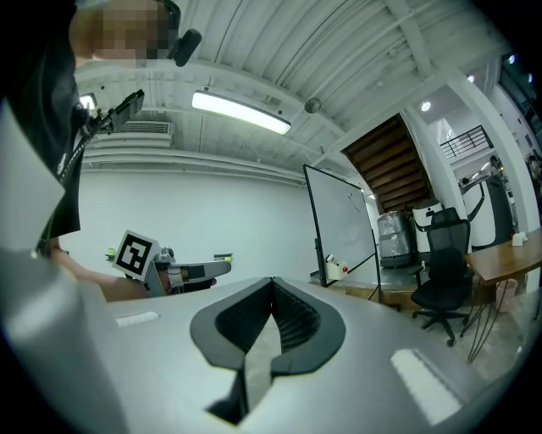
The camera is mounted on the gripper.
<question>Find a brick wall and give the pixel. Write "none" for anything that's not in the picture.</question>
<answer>none</answer>
